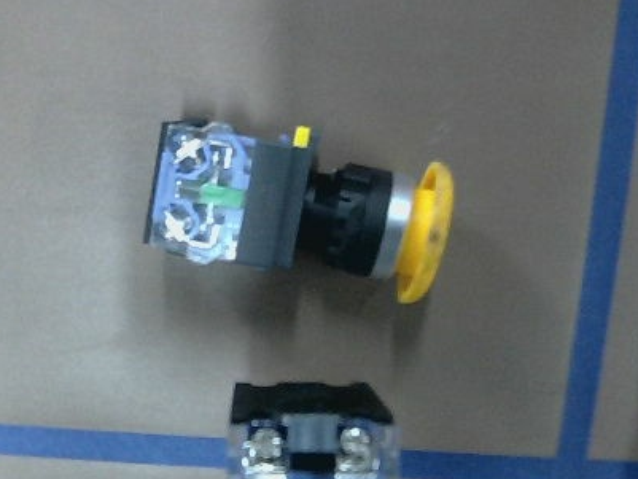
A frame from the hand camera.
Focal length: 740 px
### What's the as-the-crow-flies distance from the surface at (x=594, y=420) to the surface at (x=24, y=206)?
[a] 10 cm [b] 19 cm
b

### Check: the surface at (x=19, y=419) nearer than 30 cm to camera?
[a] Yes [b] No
a

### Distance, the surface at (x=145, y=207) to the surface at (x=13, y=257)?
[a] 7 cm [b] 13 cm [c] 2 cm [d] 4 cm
d

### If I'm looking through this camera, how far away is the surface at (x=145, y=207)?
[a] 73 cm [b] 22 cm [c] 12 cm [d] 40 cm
b

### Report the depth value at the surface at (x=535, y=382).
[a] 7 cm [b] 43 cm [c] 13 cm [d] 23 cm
d

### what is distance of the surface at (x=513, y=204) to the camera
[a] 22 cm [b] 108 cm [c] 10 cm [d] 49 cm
a

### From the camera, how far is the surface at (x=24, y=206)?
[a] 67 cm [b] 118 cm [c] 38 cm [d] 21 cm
d

